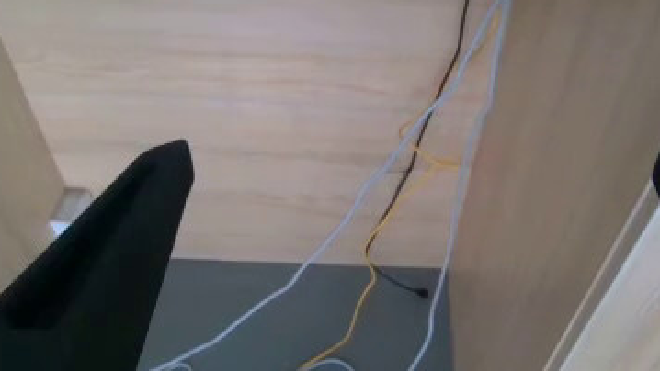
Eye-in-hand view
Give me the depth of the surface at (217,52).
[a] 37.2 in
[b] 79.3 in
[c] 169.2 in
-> a
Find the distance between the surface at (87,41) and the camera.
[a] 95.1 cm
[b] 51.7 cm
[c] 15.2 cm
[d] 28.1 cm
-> a
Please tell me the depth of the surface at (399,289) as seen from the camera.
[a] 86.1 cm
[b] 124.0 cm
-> b
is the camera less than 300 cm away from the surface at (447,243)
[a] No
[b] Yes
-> b
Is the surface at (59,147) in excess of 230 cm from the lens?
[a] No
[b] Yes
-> a
